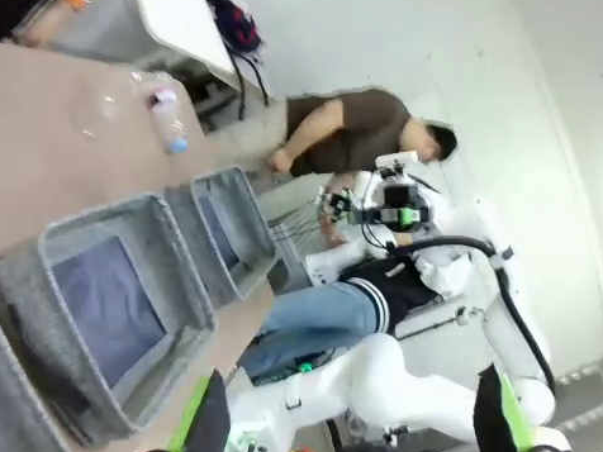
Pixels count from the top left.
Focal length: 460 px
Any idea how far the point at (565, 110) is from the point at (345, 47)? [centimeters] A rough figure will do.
178 cm
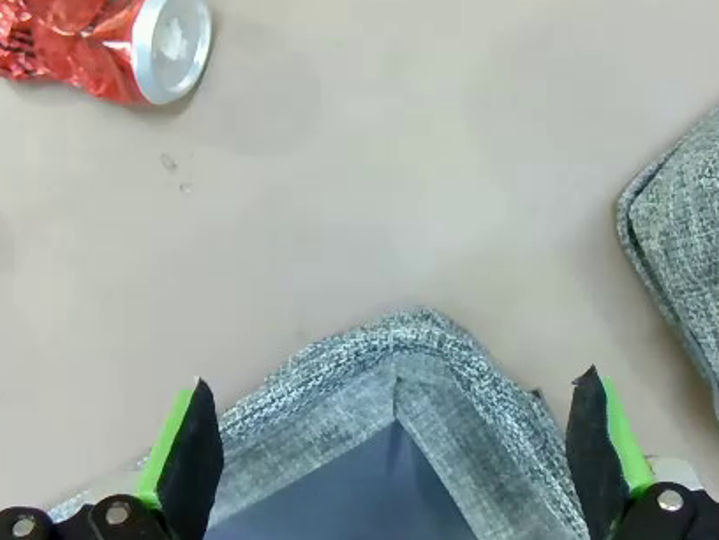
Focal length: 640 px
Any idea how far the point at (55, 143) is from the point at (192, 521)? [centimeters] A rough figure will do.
22 cm
